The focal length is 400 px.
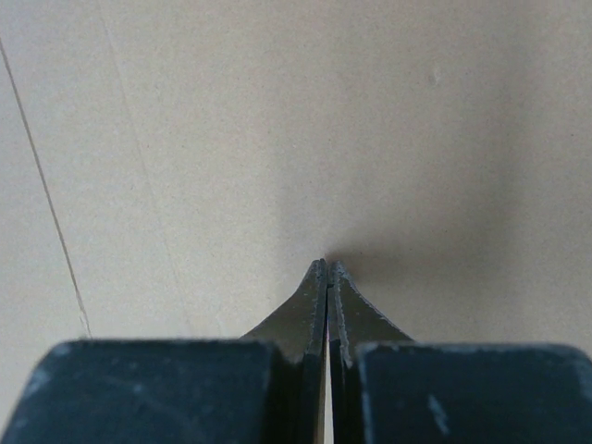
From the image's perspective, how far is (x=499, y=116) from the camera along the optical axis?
124 millimetres

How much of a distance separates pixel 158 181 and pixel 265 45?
0.07m

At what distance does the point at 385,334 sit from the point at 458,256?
6.8 centimetres

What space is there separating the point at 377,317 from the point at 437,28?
98 mm

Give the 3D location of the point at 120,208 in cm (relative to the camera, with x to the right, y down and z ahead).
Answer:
(-7.7, -0.6, 18.4)

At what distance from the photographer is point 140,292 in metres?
0.19

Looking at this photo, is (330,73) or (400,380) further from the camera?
(330,73)

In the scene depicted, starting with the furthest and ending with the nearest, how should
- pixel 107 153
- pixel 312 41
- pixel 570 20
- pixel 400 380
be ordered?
1. pixel 107 153
2. pixel 312 41
3. pixel 570 20
4. pixel 400 380

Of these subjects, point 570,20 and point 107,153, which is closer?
point 570,20

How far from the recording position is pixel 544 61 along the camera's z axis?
0.12 metres

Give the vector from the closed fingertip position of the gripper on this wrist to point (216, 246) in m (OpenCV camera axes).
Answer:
(-0.044, -0.007, 0.020)

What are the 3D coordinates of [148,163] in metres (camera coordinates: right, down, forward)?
(-0.062, -0.025, 0.175)

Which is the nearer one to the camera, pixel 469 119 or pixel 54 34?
pixel 469 119

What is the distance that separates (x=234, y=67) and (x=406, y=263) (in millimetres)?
98

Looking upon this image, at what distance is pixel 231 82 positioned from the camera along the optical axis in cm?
15.6

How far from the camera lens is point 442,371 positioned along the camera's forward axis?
3.1cm

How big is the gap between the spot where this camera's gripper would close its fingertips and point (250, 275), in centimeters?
3.5

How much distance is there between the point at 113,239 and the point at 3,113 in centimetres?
8.3

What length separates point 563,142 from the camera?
0.12 metres

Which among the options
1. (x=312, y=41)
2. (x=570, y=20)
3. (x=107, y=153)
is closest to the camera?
(x=570, y=20)

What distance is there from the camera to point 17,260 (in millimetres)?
212

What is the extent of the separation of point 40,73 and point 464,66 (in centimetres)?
18.2

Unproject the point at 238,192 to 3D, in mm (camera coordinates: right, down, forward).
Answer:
(-22, -11, 161)

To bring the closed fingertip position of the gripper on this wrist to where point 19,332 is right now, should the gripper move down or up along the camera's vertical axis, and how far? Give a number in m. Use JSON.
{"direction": "down", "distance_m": 0.040}

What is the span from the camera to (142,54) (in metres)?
0.17

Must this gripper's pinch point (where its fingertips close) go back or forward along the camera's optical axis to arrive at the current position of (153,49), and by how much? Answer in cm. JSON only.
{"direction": "forward", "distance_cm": 1.9}

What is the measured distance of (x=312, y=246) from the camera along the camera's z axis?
0.15m
